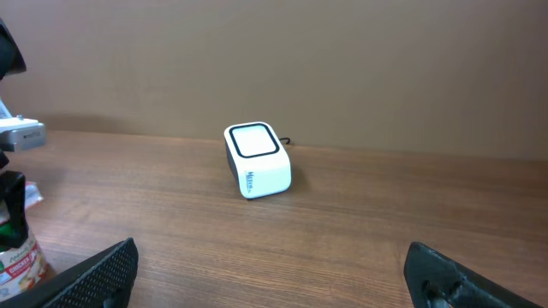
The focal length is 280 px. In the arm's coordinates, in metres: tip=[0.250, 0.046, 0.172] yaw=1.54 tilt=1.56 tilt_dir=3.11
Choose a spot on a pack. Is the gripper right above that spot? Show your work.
Pack: pixel (18, 262)
Spot straight below the gripper: below the image
Gap right in the image ~ -0.262 m
Gap up in the image ~ 0.137 m
Image right, in the arm's axes = (cos(yaw), sin(yaw)) = (cos(1.54), sin(1.54)) = (0.031, 1.000)
Image up, in the arm's axes = (-sin(yaw), cos(yaw)) = (-1.000, 0.031)
Move = gap right * image right + gap up * image up = -0.262 * (0.031, 1.000) + 0.137 * (-1.000, 0.031) = (-0.145, -0.258) m
Goal = tip + move = (0.250, 0.046) + (-0.145, -0.258) = (0.105, -0.212) m
Distance to move = sqrt((-0.145)**2 + (-0.258)**2) = 0.296 m
Lined up (within 0.02 m)? 0.296 >= 0.02, so no
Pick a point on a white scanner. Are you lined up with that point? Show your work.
White scanner: pixel (256, 160)
Spot straight below the gripper: below the image
Gap right in the image ~ -0.026 m
Gap up in the image ~ 0.323 m
Image right, in the arm's axes = (cos(yaw), sin(yaw)) = (cos(1.54), sin(1.54)) = (0.031, 1.000)
Image up, in the arm's axes = (-sin(yaw), cos(yaw)) = (-1.000, 0.031)
Move = gap right * image right + gap up * image up = -0.026 * (0.031, 1.000) + 0.323 * (-1.000, 0.031) = (-0.324, -0.016) m
Goal = tip + move = (0.250, 0.046) + (-0.324, -0.016) = (-0.074, 0.030) m
Distance to move = sqrt((-0.324)**2 + (-0.016)**2) = 0.324 m
Lined up (within 0.02 m)? 0.324 >= 0.02, so no
